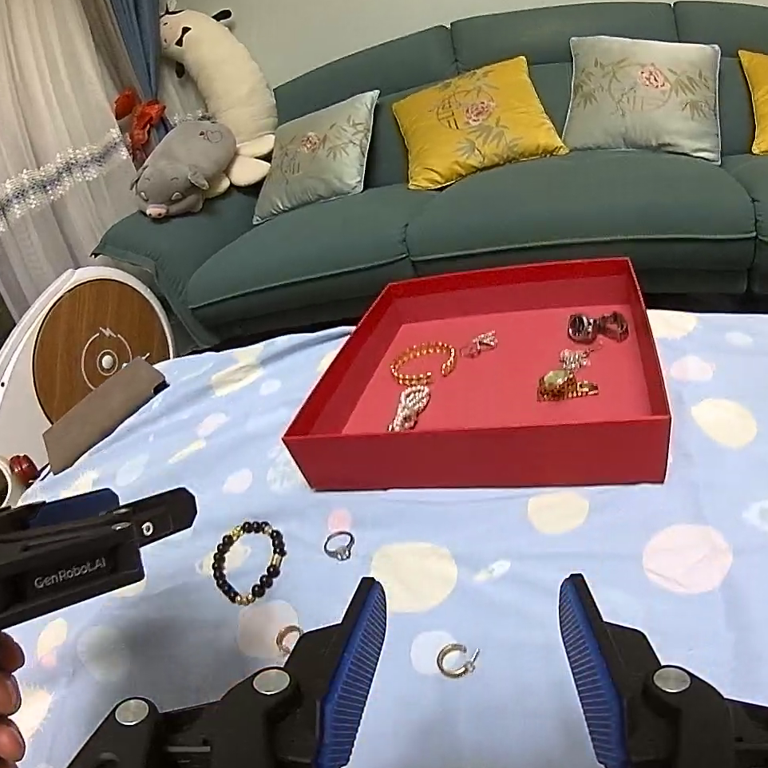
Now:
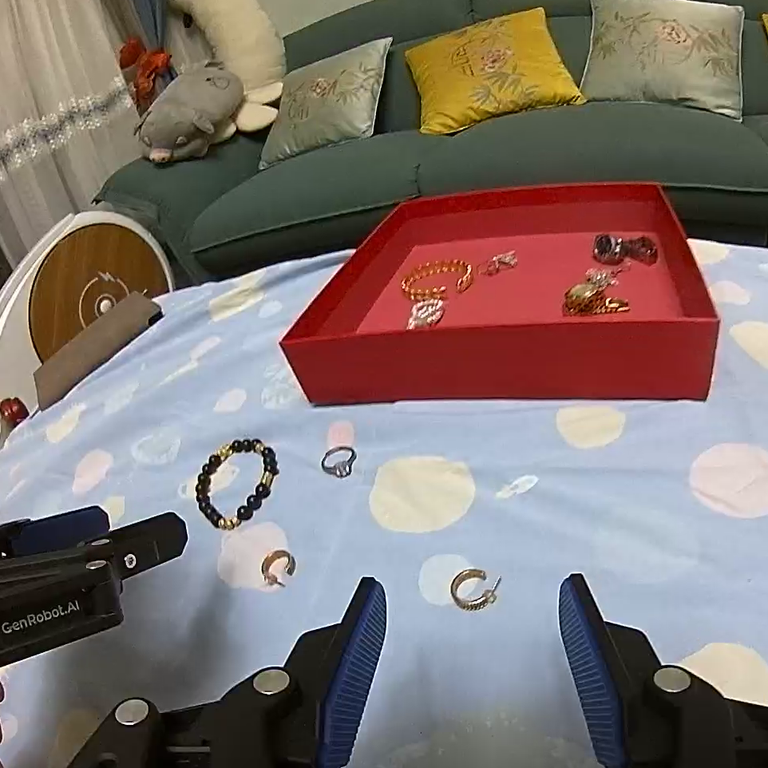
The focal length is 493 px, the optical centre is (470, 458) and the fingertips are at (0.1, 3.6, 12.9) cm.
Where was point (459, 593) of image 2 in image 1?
[444, 664]
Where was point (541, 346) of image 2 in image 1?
[515, 437]
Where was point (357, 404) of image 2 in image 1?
[353, 490]
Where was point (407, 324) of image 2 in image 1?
[396, 413]
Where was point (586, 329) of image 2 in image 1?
[555, 422]
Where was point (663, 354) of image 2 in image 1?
[621, 448]
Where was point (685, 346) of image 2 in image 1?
[640, 441]
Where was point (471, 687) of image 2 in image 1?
[454, 741]
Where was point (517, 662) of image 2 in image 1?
[492, 721]
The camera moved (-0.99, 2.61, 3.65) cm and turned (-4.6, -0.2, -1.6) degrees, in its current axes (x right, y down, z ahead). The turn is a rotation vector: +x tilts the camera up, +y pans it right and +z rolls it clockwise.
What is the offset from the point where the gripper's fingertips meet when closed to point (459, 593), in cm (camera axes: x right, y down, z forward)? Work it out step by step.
In image 1: (444, 664)
Lens distortion: too large to triangulate
Estimated depth ≈ 19.3 cm
Right of the camera ≈ -0.4 cm
Down from the camera ≈ 5.5 cm
From the fingertips = (right, down, depth) - fingertips = (-0.4, 5.5, 19.3) - (0.1, 3.6, 12.9) = (-0.5, 1.9, 6.4) cm
Would the fingertips close on that exact spot? no
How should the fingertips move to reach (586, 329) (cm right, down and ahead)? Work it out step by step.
In image 1: (555, 422)
Lens distortion: too large to triangulate
Estimated depth ≈ 22.2 cm
Right of the camera ≈ 5.5 cm
Down from the camera ≈ -6.1 cm
From the fingertips = (right, down, depth) - fingertips = (5.5, -6.1, 22.2) - (0.1, 3.6, 12.9) = (5.4, -9.7, 9.3) cm
Would the fingertips close on that exact spot? no
